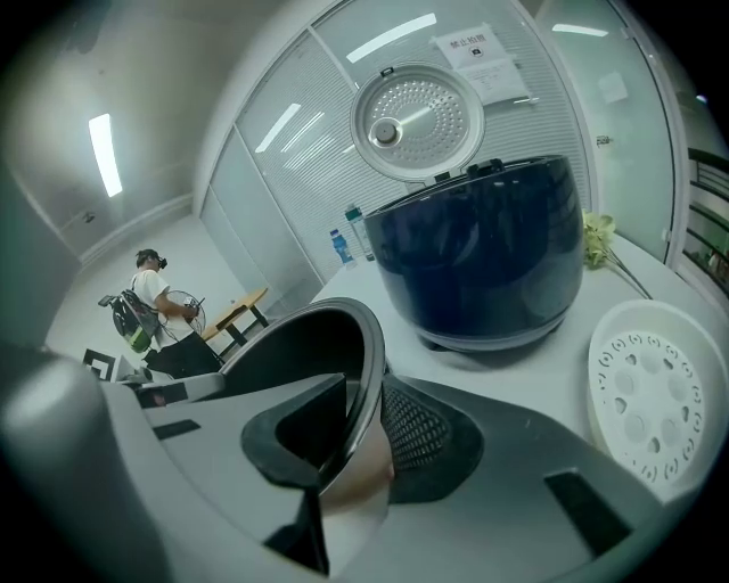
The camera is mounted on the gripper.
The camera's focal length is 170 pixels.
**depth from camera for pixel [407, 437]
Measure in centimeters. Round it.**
8 centimeters

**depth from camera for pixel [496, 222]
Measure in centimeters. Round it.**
10 centimeters

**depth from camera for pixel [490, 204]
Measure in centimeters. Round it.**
9 centimeters

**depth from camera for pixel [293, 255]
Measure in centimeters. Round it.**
173 centimeters

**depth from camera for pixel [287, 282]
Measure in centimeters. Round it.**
209 centimeters

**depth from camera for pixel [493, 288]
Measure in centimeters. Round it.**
12 centimeters

